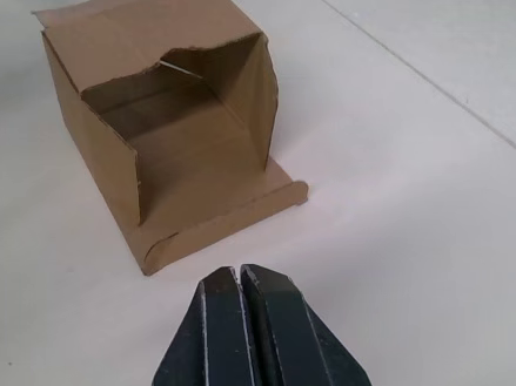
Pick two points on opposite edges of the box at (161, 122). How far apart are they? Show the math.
Real span ≈ 12.0 cm
Edges: (78, 147), (278, 88)
Apparent span = sqrt((278 - 78)^2 + (147 - 88)^2) = 209 px
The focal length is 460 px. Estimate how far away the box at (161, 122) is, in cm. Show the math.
Depth = focal length * real span / apparent span = 460 * 12.0 / 209 = 26.4 cm
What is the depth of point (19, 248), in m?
0.254
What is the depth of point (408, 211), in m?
0.253
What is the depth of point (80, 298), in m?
0.232
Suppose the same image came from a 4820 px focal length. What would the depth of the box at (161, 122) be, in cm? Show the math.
Depth = focal length * real span / apparent span = 4820 * 12.0 / 209 = 276.7 cm
